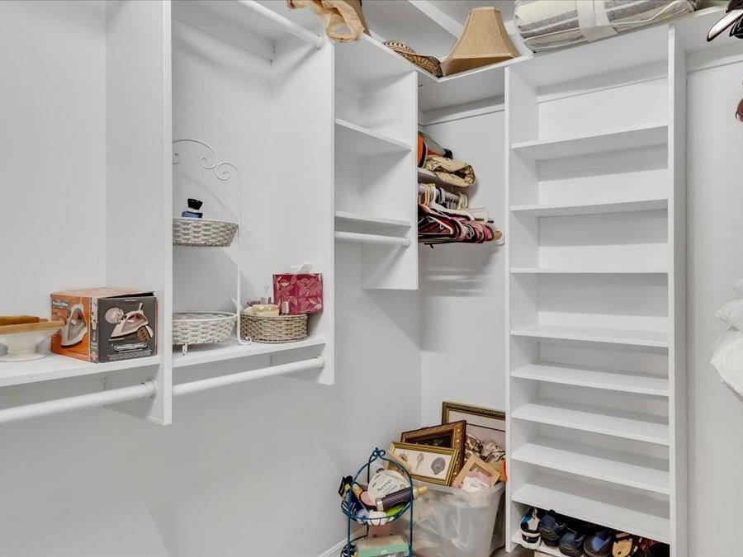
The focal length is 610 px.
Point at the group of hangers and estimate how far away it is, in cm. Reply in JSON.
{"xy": [451, 219], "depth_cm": 283.1}
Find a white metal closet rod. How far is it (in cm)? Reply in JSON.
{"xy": [249, 375], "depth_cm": 203.9}
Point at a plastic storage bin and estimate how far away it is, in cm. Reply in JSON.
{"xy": [456, 521], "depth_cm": 273.7}
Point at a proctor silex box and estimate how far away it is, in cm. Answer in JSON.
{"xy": [104, 324], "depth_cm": 169.1}
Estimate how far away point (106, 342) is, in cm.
169.5
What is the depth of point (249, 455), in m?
2.426
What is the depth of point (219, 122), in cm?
228.1
